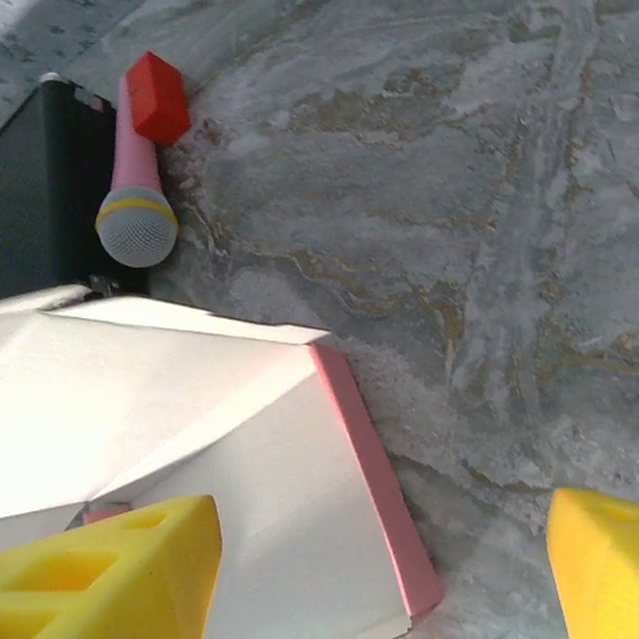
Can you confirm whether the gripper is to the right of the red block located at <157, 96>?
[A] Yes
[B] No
A
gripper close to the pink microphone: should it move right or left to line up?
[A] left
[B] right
A
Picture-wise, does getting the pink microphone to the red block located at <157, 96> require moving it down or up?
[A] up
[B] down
A
